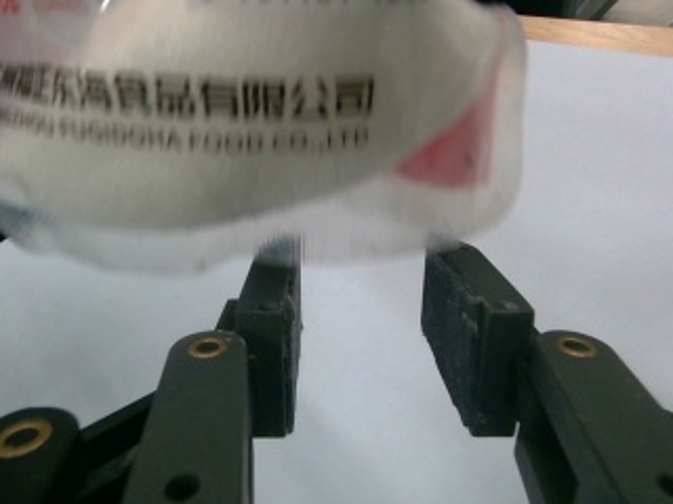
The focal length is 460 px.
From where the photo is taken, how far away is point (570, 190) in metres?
0.250

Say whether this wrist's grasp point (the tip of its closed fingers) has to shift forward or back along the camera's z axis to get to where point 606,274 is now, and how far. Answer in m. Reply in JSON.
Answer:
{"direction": "forward", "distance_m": 0.099}

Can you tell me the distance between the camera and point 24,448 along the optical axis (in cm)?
5.6

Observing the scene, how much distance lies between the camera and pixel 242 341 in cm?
7.5

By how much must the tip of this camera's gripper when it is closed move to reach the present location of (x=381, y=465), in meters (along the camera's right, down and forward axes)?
(0.011, 0.075, 0.066)

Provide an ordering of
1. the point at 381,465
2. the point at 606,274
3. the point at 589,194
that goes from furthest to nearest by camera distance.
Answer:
the point at 589,194
the point at 606,274
the point at 381,465

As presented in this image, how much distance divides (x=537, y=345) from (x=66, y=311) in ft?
0.980

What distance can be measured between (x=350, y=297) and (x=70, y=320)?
0.592 ft

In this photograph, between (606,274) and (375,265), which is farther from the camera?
(375,265)

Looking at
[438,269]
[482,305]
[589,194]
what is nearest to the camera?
[482,305]

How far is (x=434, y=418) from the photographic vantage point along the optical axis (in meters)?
0.186

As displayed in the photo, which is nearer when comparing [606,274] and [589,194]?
[606,274]

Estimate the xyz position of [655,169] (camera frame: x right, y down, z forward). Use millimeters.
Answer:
(170, -44, 245)

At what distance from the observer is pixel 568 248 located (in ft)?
0.741

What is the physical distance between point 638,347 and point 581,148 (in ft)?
0.438

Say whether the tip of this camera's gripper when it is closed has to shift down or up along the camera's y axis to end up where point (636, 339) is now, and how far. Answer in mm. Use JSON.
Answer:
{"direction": "down", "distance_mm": 27}

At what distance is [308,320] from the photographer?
235 millimetres

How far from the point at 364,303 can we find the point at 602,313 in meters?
0.106

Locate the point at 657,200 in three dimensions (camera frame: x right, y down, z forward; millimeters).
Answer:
(161, -26, 232)

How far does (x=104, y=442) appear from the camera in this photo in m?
0.065

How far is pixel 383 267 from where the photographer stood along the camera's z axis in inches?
9.71

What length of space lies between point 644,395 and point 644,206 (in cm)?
20.8

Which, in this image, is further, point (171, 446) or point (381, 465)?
point (381, 465)

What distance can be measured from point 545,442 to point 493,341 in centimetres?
1.7

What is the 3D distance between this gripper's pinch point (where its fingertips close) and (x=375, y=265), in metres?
0.138

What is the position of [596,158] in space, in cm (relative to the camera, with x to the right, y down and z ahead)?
(14.8, -5.3, 26.2)

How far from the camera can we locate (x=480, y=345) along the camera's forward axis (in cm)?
7.7
